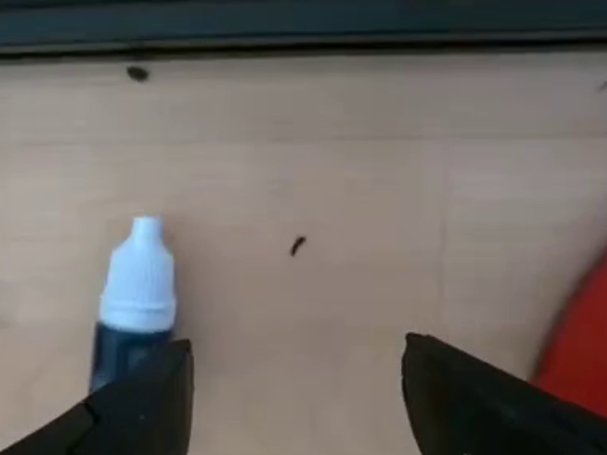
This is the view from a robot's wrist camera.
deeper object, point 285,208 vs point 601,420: point 285,208
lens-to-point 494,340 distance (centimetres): 13.3
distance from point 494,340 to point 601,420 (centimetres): 6.4
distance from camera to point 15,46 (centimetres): 10.8
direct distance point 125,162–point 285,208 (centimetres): 4.1
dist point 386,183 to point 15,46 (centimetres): 8.8
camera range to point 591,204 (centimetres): 13.0
